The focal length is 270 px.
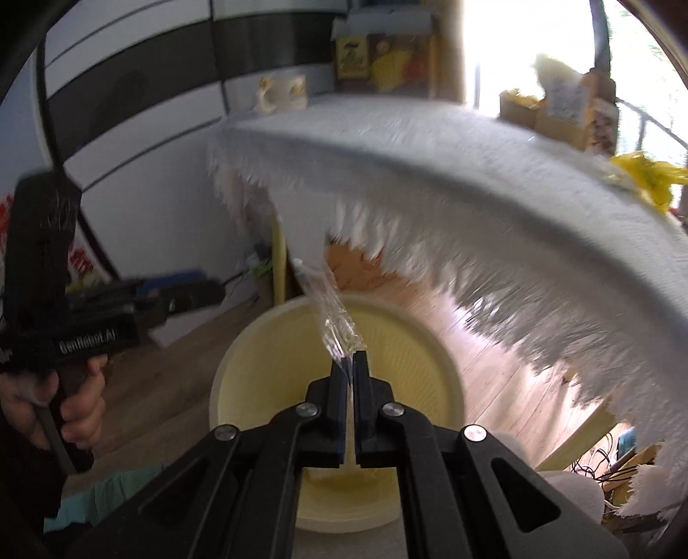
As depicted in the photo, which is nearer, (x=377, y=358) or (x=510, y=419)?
(x=377, y=358)

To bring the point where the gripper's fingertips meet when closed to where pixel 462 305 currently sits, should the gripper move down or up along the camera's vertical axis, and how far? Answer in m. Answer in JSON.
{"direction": "up", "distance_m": 0.022}

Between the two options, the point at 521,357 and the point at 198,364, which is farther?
the point at 198,364

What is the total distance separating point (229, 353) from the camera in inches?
9.35

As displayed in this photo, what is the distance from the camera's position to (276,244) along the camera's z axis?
0.737 meters

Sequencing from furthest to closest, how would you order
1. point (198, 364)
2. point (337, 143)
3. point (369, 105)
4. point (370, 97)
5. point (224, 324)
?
point (224, 324)
point (198, 364)
point (370, 97)
point (369, 105)
point (337, 143)

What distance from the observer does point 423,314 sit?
98.3 centimetres

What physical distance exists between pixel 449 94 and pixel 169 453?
1486 mm

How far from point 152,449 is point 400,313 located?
0.984m

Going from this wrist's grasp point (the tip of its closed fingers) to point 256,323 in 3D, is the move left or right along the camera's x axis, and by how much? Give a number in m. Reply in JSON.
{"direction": "left", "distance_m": 0.095}

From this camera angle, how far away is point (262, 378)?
26.6cm

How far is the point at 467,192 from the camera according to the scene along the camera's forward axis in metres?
0.159

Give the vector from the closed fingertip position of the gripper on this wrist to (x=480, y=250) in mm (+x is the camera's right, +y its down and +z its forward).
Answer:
(93, -63, 40)

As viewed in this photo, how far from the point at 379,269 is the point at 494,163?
0.840 meters

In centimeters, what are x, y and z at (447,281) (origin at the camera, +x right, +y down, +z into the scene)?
(8.3, -0.5, 21.0)

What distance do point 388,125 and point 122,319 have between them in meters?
0.350

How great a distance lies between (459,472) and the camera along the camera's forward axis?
57mm

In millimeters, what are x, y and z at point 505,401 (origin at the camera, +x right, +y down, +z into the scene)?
(520, 378, 698)

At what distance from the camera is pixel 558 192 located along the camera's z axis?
0.148 metres

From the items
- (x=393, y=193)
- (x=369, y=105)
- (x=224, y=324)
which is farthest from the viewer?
(x=224, y=324)

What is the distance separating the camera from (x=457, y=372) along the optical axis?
0.712 ft

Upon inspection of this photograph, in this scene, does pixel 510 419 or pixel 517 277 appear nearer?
pixel 517 277

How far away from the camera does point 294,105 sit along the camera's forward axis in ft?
1.559

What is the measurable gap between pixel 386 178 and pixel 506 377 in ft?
2.815

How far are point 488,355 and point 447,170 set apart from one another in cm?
85.7

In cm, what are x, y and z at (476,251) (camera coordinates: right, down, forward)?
(9.2, -2.6, 17.3)

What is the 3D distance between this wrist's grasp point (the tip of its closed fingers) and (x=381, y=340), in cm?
15.1
